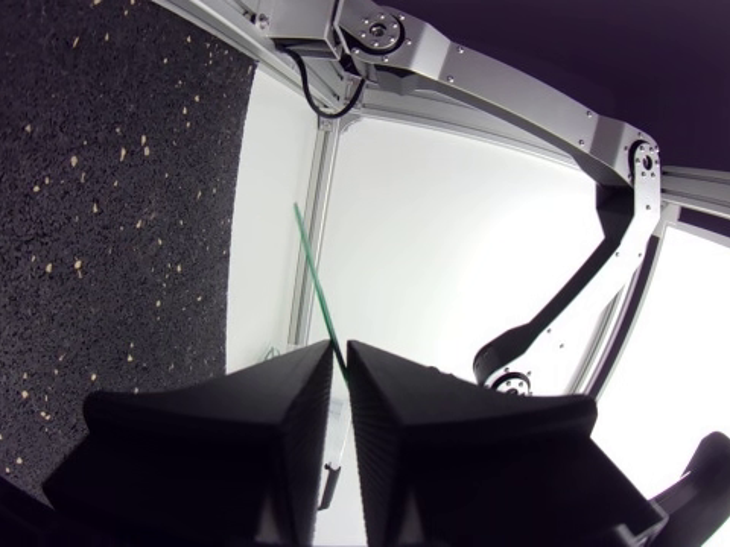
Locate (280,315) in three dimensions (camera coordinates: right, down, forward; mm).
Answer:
(-166, 84, 668)

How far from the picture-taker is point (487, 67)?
0.235 meters

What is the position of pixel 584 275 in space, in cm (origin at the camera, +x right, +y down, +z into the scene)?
(22.0, 0.5, 29.6)

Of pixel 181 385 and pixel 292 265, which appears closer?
pixel 181 385

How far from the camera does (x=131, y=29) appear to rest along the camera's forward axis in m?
0.124

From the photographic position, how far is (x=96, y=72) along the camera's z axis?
0.114 m

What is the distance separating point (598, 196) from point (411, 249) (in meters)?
0.452

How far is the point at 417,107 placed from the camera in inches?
23.45

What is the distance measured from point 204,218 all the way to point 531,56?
267.2cm

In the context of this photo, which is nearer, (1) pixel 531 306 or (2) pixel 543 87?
(2) pixel 543 87

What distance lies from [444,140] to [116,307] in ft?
2.102

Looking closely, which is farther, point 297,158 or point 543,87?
point 297,158

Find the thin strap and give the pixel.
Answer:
(315,274)

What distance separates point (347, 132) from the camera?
2.180ft

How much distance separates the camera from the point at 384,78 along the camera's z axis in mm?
254

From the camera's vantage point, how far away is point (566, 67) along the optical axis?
1916mm

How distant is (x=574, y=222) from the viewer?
67.1 centimetres

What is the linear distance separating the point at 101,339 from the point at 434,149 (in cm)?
64.9
